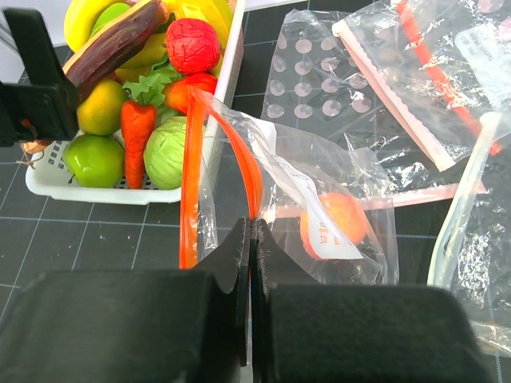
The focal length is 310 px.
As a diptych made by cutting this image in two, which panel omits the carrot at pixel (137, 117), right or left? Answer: right
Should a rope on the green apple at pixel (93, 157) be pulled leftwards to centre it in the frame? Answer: no
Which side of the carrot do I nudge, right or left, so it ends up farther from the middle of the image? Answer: right
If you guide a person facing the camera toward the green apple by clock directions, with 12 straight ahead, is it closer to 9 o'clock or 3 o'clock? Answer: 3 o'clock
